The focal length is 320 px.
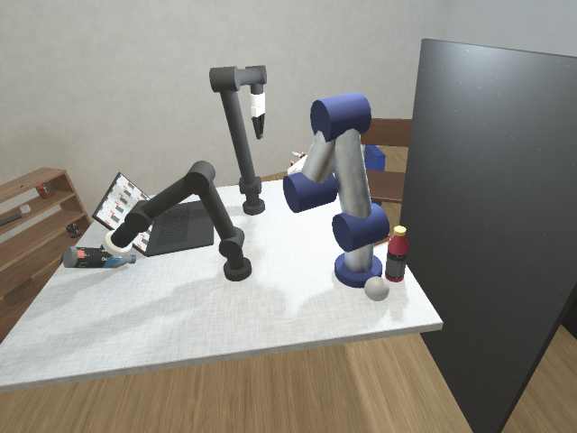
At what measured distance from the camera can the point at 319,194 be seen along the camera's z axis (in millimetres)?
871

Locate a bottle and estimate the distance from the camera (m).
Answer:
(397, 255), 0.900 m

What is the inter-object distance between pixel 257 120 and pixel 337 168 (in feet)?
2.32

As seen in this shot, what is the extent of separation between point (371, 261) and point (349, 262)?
6.7cm

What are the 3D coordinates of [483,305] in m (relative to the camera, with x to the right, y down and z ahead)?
(0.695, 0.316, 1.151)

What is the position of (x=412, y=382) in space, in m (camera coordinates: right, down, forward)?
(0.583, 0.783, 1.521)

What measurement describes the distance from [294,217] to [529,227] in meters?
0.76

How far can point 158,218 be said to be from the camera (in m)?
1.35

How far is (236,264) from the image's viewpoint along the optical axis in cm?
99.2

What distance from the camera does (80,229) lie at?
2313 millimetres

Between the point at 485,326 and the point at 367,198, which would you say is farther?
the point at 485,326

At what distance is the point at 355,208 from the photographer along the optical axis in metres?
0.86

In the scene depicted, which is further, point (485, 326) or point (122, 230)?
point (485, 326)

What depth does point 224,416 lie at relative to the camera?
1.46m

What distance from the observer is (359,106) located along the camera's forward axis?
80.2cm

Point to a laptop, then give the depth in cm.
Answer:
[165, 230], 126.9 cm

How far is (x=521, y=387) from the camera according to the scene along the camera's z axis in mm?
1017

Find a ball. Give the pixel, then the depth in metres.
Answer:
(377, 289), 0.859 metres

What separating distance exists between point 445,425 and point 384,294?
92.8 centimetres

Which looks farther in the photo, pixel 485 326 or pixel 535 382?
pixel 535 382
